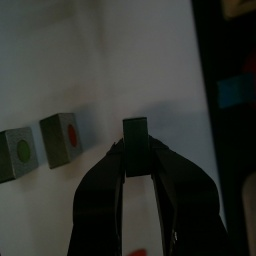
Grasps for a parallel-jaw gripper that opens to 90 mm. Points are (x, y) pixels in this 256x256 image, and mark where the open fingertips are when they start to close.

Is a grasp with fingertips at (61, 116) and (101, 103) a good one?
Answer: No

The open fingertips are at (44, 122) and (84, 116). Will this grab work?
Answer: Yes

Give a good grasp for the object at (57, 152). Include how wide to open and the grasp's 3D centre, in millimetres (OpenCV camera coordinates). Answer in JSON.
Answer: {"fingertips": [[39, 145], [96, 133]], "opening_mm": 66, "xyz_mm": [-68, 9, 172]}

